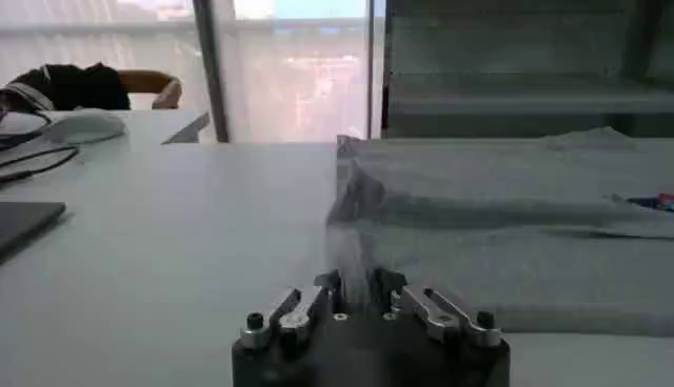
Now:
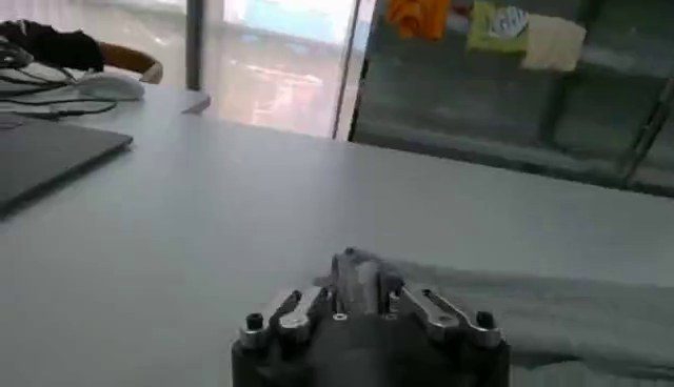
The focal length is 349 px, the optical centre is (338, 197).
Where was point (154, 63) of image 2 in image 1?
[170, 80]
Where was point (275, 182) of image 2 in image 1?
[252, 243]
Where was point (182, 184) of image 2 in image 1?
[105, 279]
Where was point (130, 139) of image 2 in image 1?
[62, 207]
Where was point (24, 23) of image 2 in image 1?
[46, 68]
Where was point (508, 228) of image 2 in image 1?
[649, 269]
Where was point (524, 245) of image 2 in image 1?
out of view
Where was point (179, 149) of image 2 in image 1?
[131, 207]
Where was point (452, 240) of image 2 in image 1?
[553, 326]
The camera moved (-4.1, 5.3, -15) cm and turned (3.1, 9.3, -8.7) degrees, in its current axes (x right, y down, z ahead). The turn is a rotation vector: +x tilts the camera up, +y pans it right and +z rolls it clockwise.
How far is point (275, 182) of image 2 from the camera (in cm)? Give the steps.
In image 1: (252, 243)
Lens distortion: small
Corrected for the turn = (252, 243) rotated by (-3.1, -9.3, 8.7) degrees = (180, 247)
Shift in x = 180 - 275 = -95 px
Pixels from centre = 180 - 338 = -158 px
Depth = (focal length × move right - pixels from centre × move ahead) / shift = (349 × (-4.1) - (-158) × (-15)) / (-95) = (-1430.9 - 2370) / (-95) = -3800.9 / (-95) = 40.0 cm
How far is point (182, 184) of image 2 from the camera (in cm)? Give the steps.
In image 1: (105, 279)
Lens distortion: small
Corrected for the turn = (105, 279) rotated by (-3.1, -9.3, 8.7) degrees = (-5, 266)
Shift in x = -5 - 182 = -187 px
Pixels from centre = -5 - 338 = -343 px
Depth = (focal length × move right - pixels from centre × move ahead) / shift = (349 × (-4.1) - (-343) × (-15)) / (-187) = (-1430.9 - 5145) / (-187) = -6575.9 / (-187) = 35.2 cm
